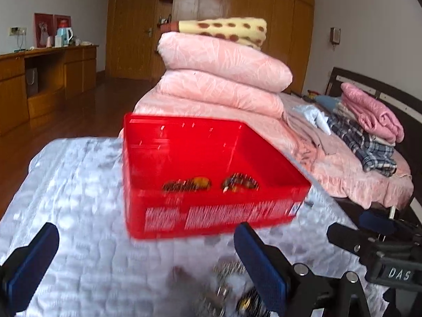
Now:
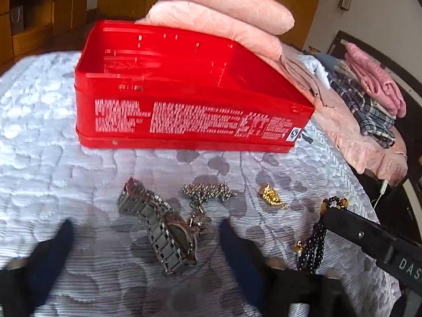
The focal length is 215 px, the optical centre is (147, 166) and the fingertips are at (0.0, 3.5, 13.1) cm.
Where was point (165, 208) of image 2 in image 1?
[201, 286]
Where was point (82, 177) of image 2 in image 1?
[136, 266]
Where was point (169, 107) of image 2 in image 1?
[201, 209]
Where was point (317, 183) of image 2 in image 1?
[315, 242]
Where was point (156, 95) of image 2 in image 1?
[191, 203]
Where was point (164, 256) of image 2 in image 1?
out of view
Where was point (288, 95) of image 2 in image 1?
[288, 178]
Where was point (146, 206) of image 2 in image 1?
[188, 285]
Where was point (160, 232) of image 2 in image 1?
[199, 302]
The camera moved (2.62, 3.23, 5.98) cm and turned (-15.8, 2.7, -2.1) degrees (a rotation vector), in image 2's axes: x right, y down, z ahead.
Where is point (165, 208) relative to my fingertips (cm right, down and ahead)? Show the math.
Match in image 1: (201, 286)
Lens distortion: too large to triangulate
Estimated depth ≈ 13.9 cm
Right of the camera = (x - centre x) × depth / focal length = (165 - 147) × 13.9 / 215 = 1.2 cm
Down from the camera = (y - centre y) × depth / focal length = (208 - 166) × 13.9 / 215 = 2.7 cm
From the fingertips = (right, down, depth) - fingertips = (1.2, 2.7, 13.9) - (0.0, 3.5, 13.1) = (1.2, -0.8, 0.8) cm
Would closing now pinch that exact spot? maybe
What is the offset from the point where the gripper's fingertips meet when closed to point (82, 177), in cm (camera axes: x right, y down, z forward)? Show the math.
Match in image 1: (136, 266)
Lens distortion: small
Corrected for the turn = (136, 266) rotated by (15.8, -2.7, 2.1) degrees = (125, 200)
Parallax in x = 125 - 82 = 43 px
Pixels from centre = 125 - 147 = -22 px
Depth = (focal length × move right - pixels from centre × move ahead) / parallax = (215 × 2.62 - (-22) × 5.98) / 43 = (563.3 - (-131.56)) / 43 = 694.86 / 43 = 16.2 cm
Right of the camera ≈ -5.1 cm
Down from the camera ≈ 0.8 cm
From the fingertips = (right, down, depth) - fingertips = (-5.1, 0.8, 16.2) - (0.0, 3.5, 13.1) = (-5.1, -2.7, 3.1) cm
Would closing now pinch that exact spot? no
